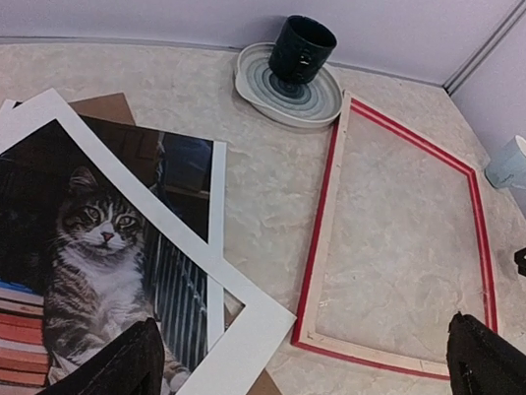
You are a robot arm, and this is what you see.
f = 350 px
Estimate the left/right move needed to align the gripper with the brown cardboard board near x=111, y=107. A rough figure will do. Reply in plain English.
Answer: Roughly 0.23 metres to the left for the brown cardboard board near x=111, y=107.
how far till the fingertips are even with the brown cardboard board near x=111, y=107
A rough figure will do. Reply in plain English.
Answer: Approximately 0.32 metres.
